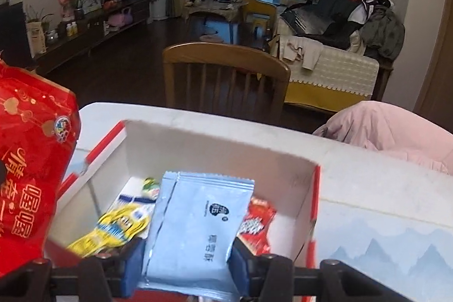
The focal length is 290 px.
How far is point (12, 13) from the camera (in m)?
1.736
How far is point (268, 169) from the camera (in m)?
0.376
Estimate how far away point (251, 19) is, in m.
4.083
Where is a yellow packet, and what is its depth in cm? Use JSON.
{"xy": [116, 226], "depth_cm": 36.6}
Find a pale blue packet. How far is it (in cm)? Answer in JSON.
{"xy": [201, 222], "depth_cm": 13.9}
